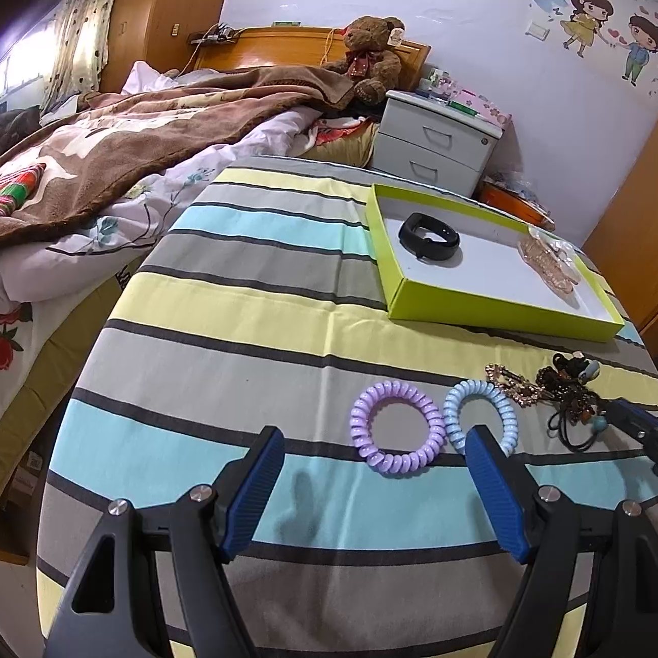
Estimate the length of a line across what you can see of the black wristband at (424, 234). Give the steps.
Actual span: about 5.2 cm
Edges: (406, 219), (451, 256)
Apparent span = sqrt((451 - 406)^2 + (256 - 219)^2) = 58 px
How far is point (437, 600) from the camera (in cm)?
10.8
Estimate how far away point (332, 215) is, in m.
0.274
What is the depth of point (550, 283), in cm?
30.9
